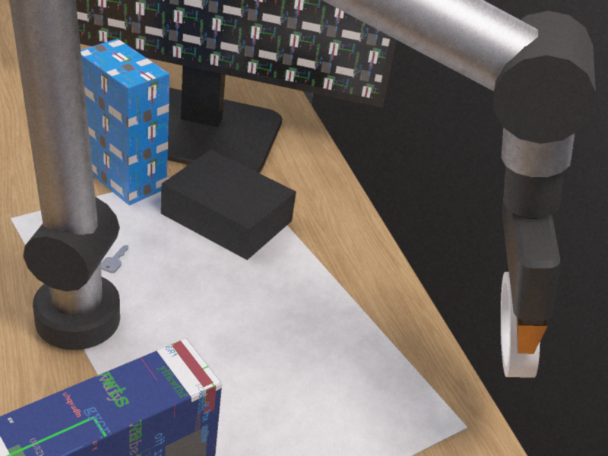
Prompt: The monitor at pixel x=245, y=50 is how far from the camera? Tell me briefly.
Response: About 111.4 cm from the camera.

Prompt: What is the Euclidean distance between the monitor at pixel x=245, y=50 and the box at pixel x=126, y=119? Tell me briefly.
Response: They're about 21.0 cm apart.

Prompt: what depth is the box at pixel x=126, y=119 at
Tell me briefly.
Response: That's 98.7 cm.

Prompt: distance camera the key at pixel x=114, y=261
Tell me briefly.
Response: Estimated at 97.9 cm.

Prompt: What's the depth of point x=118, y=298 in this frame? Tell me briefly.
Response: Point x=118, y=298 sits about 89.5 cm away.

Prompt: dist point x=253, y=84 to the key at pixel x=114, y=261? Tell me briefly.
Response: ~46.5 cm

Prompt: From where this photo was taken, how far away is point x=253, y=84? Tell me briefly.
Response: 133.6 cm or so.

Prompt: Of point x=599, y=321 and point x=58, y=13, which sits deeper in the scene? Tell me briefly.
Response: It would be point x=599, y=321.

